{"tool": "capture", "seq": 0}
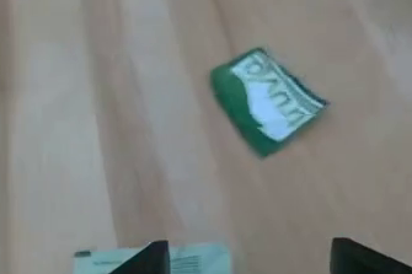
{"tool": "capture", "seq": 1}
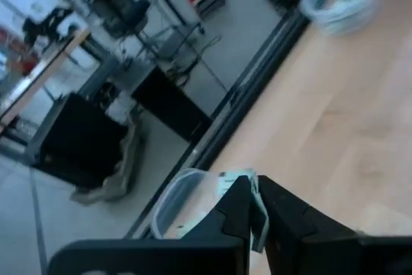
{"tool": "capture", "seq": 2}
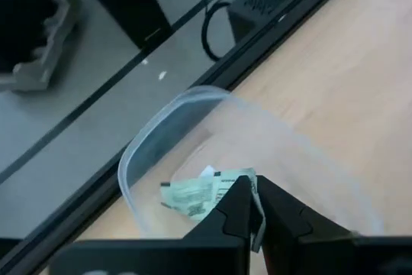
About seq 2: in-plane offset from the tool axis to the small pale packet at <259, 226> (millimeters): right: 2, then down: 6
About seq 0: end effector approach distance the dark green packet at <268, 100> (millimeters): 90
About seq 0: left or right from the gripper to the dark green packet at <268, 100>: right
